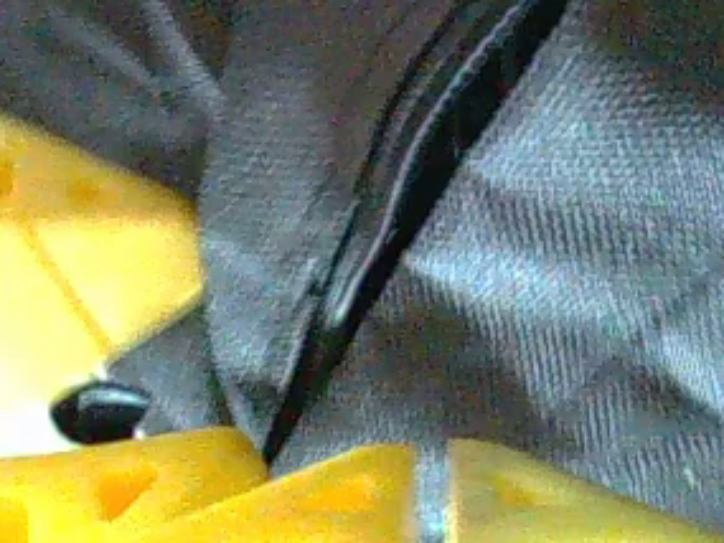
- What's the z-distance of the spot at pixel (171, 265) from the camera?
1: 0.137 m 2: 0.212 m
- 1: 0.137 m
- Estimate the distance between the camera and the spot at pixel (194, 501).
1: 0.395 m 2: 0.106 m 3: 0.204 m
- 2: 0.106 m
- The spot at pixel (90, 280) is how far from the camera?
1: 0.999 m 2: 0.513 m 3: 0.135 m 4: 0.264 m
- 3: 0.135 m
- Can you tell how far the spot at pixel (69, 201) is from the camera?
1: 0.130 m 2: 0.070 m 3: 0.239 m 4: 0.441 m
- 1: 0.130 m
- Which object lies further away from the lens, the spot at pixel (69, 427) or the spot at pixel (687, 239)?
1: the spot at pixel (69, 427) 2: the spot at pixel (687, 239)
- 1: the spot at pixel (69, 427)
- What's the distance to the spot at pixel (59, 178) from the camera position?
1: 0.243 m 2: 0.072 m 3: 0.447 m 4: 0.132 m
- 4: 0.132 m
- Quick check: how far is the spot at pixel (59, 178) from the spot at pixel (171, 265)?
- 0.019 m.
